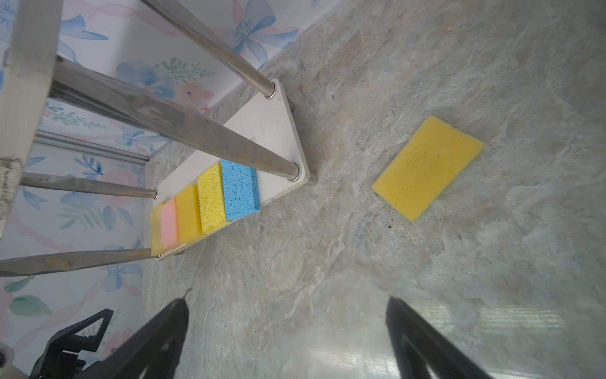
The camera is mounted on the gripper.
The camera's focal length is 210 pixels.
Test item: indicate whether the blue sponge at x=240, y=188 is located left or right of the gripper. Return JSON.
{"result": "left"}
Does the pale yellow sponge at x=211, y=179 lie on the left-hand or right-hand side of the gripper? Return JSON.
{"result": "left"}
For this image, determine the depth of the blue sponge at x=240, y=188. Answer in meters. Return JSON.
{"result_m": 0.385}
